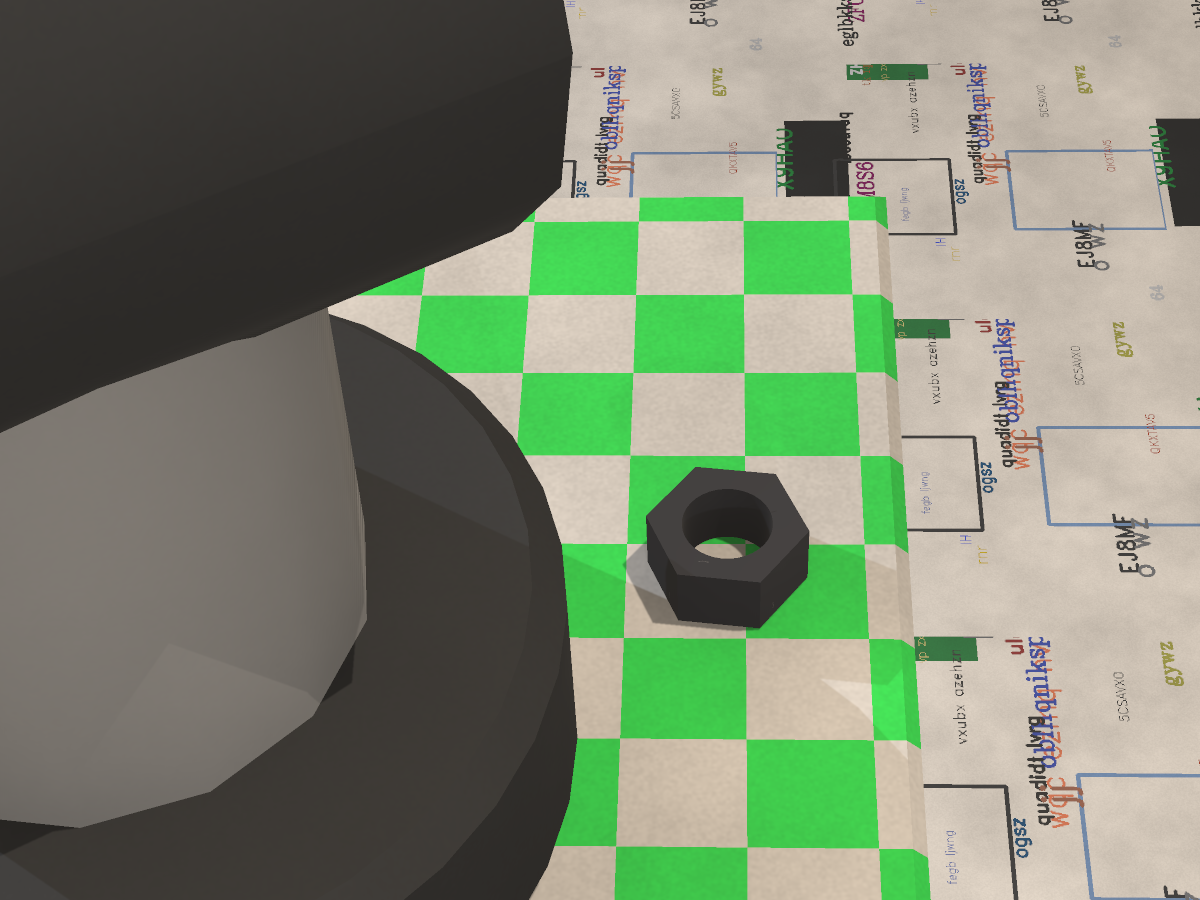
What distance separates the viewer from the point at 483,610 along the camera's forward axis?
0.947 ft

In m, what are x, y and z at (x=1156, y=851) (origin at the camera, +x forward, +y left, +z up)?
(1.044, -0.239, -0.172)

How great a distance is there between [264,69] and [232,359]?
4.3 centimetres

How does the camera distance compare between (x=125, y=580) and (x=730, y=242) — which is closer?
(x=125, y=580)

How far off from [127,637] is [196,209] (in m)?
0.063

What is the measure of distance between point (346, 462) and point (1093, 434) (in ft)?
3.171

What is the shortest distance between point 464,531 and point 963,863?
0.784 meters

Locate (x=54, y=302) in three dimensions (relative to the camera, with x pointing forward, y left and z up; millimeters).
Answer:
(203, 45, 12)

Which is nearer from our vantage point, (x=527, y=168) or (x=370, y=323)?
(x=527, y=168)

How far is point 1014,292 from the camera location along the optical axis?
4.179ft

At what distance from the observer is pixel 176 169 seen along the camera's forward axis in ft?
0.654

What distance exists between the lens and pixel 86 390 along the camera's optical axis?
0.222 meters

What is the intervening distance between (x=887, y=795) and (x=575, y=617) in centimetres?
5.0

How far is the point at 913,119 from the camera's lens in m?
1.369

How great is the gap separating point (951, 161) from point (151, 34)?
1181mm

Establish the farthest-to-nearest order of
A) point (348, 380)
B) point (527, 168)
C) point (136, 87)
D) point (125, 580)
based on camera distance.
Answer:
point (348, 380) > point (125, 580) > point (527, 168) > point (136, 87)

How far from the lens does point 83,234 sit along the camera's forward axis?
0.198m

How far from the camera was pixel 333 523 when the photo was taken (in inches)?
10.65

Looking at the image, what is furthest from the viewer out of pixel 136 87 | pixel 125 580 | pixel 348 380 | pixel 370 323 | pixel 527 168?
pixel 370 323

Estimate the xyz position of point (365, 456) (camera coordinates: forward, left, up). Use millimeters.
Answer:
(306, 29, -1)

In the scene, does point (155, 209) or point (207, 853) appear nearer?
point (155, 209)

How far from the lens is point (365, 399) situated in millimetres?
312

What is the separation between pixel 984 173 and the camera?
1.336 meters
